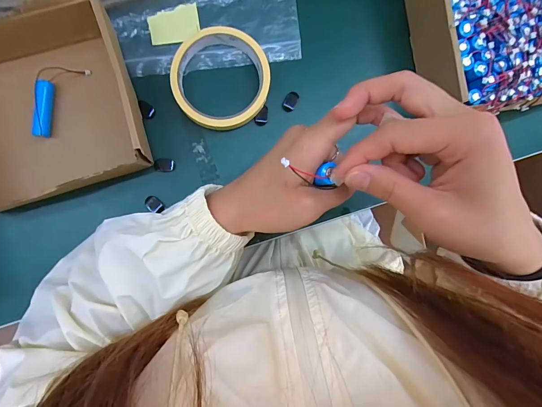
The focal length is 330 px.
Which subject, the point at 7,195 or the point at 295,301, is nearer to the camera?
the point at 295,301

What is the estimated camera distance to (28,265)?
0.320 m

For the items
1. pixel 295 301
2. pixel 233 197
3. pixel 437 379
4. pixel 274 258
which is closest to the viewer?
pixel 437 379

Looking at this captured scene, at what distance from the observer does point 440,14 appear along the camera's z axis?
1.008ft

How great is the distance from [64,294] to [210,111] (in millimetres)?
216

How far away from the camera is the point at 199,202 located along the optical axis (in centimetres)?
24.0

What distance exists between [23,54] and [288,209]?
11.39 inches

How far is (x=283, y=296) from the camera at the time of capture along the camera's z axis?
0.217m

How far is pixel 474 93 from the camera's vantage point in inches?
12.11

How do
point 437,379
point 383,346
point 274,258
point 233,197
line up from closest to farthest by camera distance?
point 437,379, point 383,346, point 233,197, point 274,258

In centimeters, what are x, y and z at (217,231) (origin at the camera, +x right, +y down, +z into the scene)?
(-3.9, 2.0, 23.4)

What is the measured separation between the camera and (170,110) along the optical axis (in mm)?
321

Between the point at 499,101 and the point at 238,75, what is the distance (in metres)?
0.240

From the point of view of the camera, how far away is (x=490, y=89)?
308mm

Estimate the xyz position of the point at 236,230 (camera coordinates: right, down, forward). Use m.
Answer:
(-0.026, 0.020, 0.238)

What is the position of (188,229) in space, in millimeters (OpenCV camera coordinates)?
(-61, 19, 236)

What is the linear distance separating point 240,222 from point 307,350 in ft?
0.311

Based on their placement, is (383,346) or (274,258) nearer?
(383,346)

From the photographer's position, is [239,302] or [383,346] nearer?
[383,346]

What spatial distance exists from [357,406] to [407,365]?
0.111 ft

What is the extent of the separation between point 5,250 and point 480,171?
0.393m

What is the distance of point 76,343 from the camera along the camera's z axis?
24.8 centimetres

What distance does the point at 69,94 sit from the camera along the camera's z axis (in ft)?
0.982
